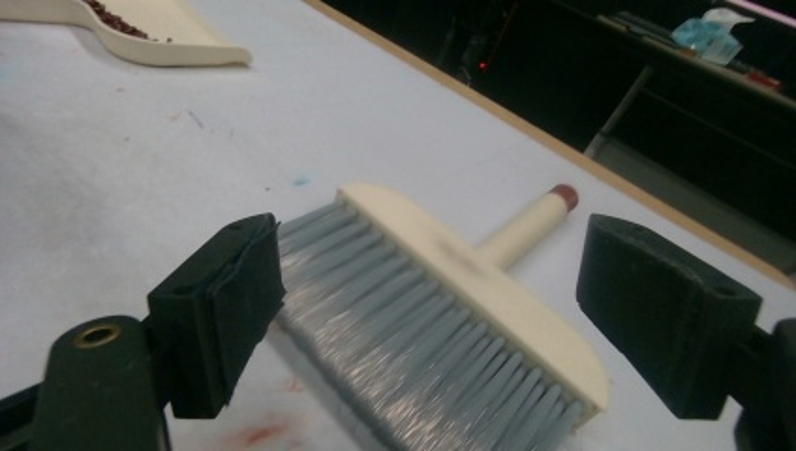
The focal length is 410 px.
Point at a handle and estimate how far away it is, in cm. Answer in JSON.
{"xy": [543, 215], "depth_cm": 26.9}
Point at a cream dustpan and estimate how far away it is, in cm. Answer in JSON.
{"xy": [168, 27], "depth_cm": 36.2}
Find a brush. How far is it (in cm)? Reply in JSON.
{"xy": [457, 365], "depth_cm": 16.5}
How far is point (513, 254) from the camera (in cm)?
23.6
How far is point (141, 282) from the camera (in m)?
0.168
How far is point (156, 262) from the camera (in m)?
0.177
